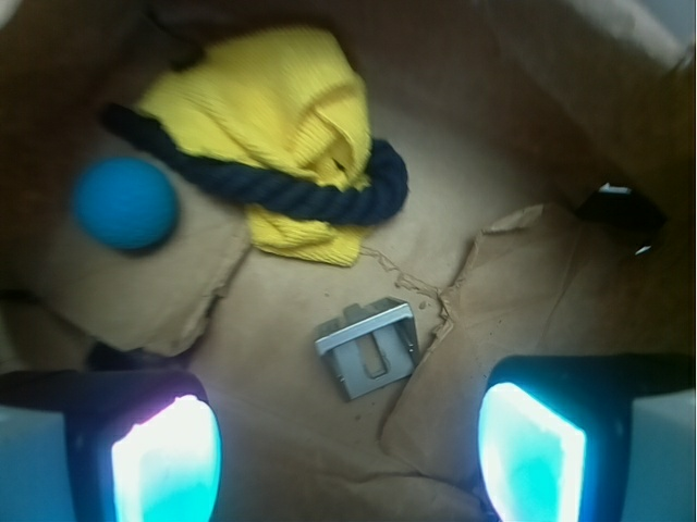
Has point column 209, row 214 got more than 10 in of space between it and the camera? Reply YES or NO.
NO

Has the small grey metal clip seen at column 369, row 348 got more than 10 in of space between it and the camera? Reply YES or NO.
NO

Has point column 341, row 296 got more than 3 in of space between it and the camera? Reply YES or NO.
YES

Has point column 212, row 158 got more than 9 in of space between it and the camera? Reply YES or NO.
NO

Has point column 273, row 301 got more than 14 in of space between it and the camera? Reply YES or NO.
NO

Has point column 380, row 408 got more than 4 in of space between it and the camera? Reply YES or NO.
YES

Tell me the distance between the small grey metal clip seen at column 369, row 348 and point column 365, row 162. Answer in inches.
3.2 in

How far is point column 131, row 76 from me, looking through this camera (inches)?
6.4 in

